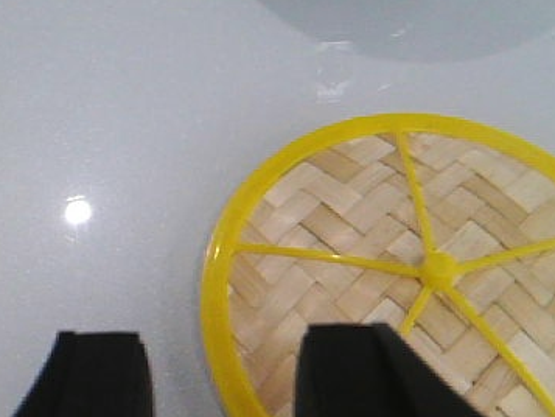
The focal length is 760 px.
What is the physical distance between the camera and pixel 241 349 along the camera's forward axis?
36.3cm

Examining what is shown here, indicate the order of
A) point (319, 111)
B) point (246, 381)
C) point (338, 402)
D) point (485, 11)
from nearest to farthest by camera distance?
point (338, 402)
point (246, 381)
point (319, 111)
point (485, 11)

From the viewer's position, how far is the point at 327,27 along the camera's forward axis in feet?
1.64

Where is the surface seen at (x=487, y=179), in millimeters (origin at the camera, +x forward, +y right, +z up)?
(409, 108, 15)

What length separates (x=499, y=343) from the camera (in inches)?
14.03

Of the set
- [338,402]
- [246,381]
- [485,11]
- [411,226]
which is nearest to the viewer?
[338,402]

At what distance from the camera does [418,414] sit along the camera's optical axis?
9.0 cm

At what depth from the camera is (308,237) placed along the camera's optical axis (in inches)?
15.26

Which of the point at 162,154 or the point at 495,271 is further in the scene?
the point at 162,154

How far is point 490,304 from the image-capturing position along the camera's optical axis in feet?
1.20

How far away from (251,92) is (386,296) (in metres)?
0.17

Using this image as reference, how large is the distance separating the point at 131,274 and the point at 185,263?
0.098 ft

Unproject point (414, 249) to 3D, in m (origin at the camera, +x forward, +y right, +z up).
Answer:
(0.376, 0.065, -0.020)

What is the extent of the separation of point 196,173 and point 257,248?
2.92 inches

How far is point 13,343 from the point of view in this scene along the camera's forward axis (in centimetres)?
38.6

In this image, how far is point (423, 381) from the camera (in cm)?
9.8

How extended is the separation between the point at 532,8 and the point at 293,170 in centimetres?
21.0

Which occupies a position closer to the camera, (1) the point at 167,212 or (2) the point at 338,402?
(2) the point at 338,402

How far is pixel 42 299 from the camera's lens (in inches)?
15.71

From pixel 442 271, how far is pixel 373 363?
26.7cm

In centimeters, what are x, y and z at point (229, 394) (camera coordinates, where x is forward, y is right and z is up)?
(35.5, -2.2, -8.5)

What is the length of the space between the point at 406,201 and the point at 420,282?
4.9cm

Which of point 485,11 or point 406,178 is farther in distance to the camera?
point 485,11
